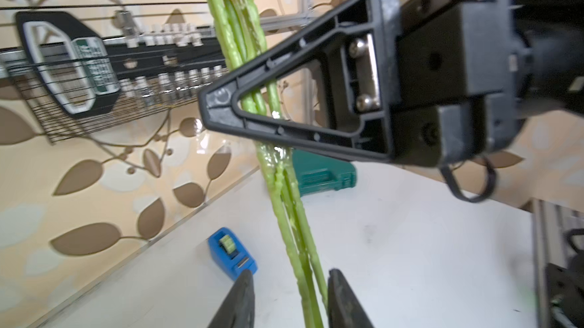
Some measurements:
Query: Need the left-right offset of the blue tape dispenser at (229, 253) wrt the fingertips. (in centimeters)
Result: Left 13.0 centimeters
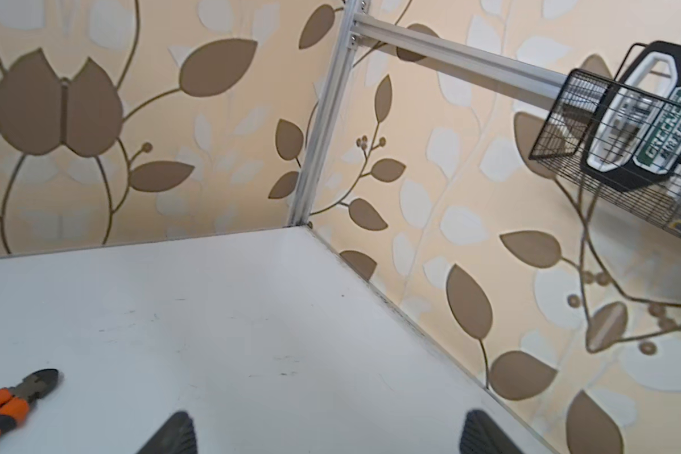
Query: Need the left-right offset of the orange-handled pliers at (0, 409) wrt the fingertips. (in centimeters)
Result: Left 30.2 centimeters
